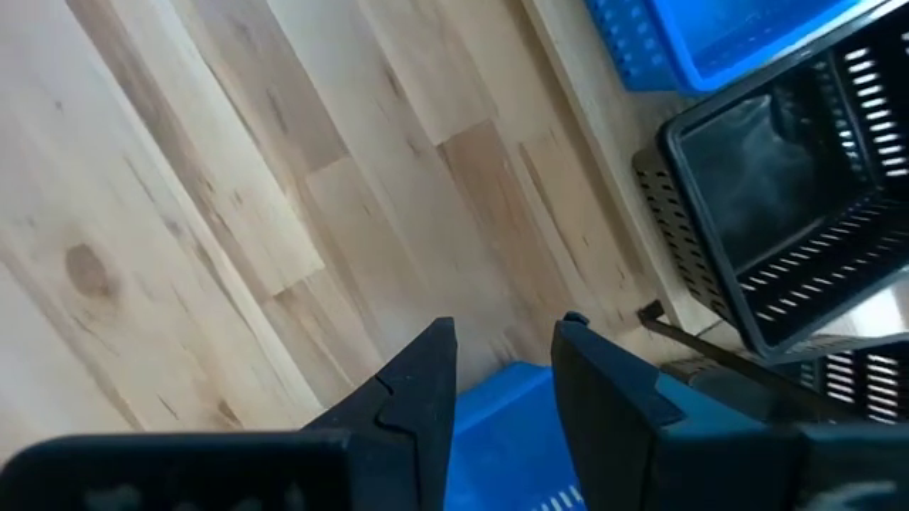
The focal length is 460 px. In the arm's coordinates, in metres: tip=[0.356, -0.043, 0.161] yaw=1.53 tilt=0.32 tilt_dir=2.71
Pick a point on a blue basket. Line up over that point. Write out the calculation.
Blue basket: pixel (689, 64)
Spot straight below the gripper: (443, 270)
Offset right in the image ~ 0.084 m
Offset up in the image ~ 0.089 m
Image right, in the arm's axes = (cos(yaw), sin(yaw)) = (cos(1.53), sin(1.53)) = (0.041, 0.999)
Image up, in the arm's axes = (-sin(yaw), cos(yaw)) = (-0.999, 0.041)
Move = offset right * image right + offset up * image up = 0.084 * (0.041, 0.999) + 0.089 * (-0.999, 0.041) = (-0.085, 0.088) m
New position = tip + move = (0.356, -0.043) + (-0.085, 0.088) = (0.271, 0.045) m
Distance to move = sqrt((-0.085)**2 + 0.088**2) = 0.122 m
Lined up already (within 0.02 m)? 0.122 >= 0.02, so no
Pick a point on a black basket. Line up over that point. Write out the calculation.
Black basket: pixel (774, 168)
Spot straight below the gripper: (443, 270)
Offset right in the image ~ 0.185 m
Offset up in the image ~ 0.061 m
Image right, in the arm's axes = (cos(yaw), sin(yaw)) = (cos(1.53), sin(1.53)) = (0.041, 0.999)
Image up, in the arm's axes = (-sin(yaw), cos(yaw)) = (-0.999, 0.041)
Move = offset right * image right + offset up * image up = 0.185 * (0.041, 0.999) + 0.061 * (-0.999, 0.041) = (-0.053, 0.187) m
New position = tip + move = (0.356, -0.043) + (-0.053, 0.187) = (0.303, 0.144) m
Distance to move = sqrt((-0.053)**2 + 0.187**2) = 0.194 m
Lined up already (within 0.02 m)? 0.194 >= 0.02, so no
